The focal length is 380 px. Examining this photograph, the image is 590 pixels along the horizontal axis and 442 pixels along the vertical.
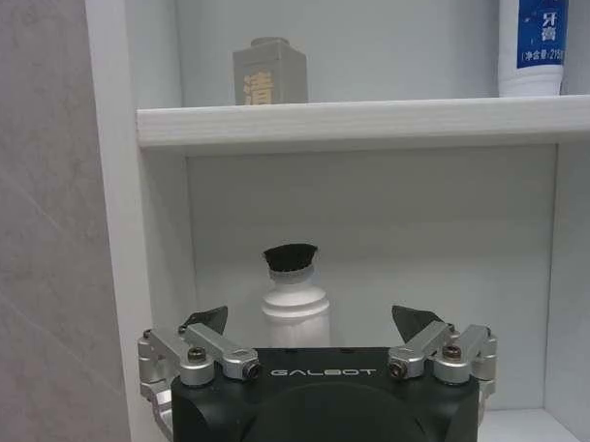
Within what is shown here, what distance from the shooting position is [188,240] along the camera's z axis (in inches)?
10.30

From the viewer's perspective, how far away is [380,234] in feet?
0.919

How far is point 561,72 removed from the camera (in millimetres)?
227

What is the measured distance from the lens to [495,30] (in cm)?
26.4

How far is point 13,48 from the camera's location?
26.0cm

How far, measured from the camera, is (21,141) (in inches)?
10.52

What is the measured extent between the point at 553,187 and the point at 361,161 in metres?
0.144

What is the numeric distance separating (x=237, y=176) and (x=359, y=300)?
5.04 inches

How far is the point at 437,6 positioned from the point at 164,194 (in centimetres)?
22.1

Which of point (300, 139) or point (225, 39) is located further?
point (225, 39)

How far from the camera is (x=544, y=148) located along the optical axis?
276 millimetres

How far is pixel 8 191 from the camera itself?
270 millimetres

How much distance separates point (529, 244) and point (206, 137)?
248mm

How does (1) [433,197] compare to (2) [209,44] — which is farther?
(1) [433,197]

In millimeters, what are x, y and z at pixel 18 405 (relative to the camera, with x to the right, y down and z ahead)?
(-215, 144, 288)

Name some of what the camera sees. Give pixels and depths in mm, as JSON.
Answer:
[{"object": "cabinet", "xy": [367, 121], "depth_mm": 181}]

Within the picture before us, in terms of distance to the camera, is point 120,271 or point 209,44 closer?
point 120,271

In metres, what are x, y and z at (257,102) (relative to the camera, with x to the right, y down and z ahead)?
(-0.021, -0.066, 0.212)
